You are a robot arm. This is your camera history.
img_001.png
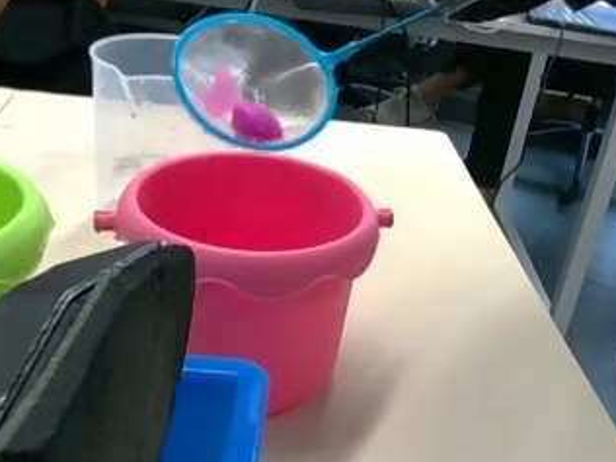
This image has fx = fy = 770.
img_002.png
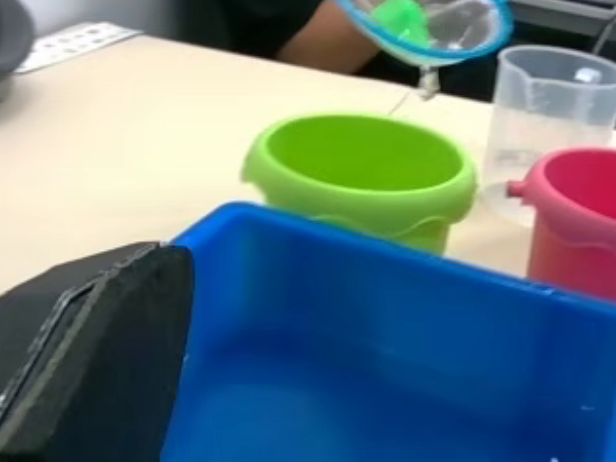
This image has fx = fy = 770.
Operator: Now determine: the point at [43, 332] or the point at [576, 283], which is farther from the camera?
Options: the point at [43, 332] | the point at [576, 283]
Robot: the point at [576, 283]
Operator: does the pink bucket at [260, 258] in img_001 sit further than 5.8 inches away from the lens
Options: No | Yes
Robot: Yes
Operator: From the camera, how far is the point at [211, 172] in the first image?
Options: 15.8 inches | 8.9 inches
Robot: 15.8 inches
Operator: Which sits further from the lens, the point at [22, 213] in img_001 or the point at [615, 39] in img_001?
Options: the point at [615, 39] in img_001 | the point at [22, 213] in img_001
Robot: the point at [615, 39] in img_001
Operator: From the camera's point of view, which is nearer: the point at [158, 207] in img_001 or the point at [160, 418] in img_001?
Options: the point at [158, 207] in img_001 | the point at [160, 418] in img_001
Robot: the point at [160, 418] in img_001
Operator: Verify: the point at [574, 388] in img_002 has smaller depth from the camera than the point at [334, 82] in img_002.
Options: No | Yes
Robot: Yes
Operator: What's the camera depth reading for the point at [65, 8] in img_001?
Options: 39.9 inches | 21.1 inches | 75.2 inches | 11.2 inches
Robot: 39.9 inches
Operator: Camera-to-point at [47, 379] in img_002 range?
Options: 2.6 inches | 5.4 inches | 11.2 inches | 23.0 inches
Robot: 2.6 inches
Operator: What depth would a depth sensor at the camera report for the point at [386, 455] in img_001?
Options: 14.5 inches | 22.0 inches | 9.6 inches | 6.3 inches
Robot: 14.5 inches
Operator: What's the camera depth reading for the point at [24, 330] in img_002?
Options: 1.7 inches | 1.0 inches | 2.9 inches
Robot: 2.9 inches
